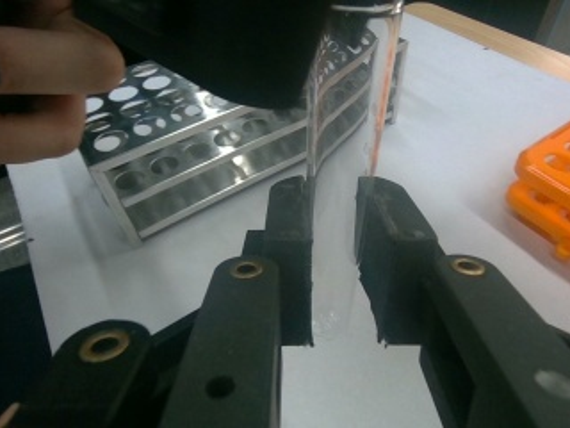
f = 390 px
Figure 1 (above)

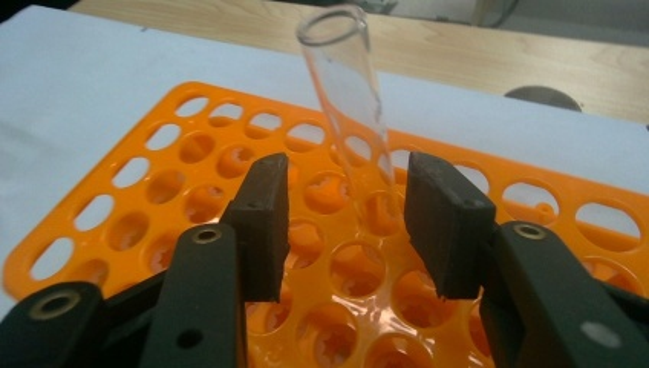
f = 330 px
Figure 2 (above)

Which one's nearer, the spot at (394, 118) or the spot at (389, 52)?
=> spot at (394, 118)
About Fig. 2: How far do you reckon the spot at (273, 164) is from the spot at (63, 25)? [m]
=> 0.408
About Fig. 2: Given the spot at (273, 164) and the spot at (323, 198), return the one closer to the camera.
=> spot at (273, 164)
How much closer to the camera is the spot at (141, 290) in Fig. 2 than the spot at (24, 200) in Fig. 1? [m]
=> 0.238
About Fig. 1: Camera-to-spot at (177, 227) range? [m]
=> 0.277
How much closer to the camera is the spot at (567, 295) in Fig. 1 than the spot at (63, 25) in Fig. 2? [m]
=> 0.136
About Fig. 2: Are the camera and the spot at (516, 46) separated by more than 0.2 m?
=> yes
